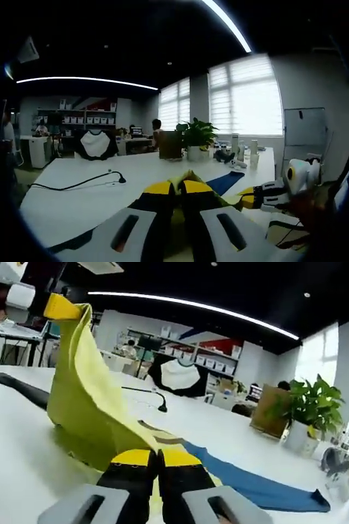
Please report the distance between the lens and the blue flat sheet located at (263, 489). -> approximately 26.0 centimeters
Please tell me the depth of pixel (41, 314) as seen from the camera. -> approximately 11.1 centimeters
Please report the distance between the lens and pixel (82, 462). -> approximately 19.8 centimeters
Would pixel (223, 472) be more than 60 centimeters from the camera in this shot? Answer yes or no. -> no
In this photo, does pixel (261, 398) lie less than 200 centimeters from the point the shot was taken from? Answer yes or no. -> yes
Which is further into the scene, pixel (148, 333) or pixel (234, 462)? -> pixel (148, 333)
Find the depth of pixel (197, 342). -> approximately 515.3 centimeters
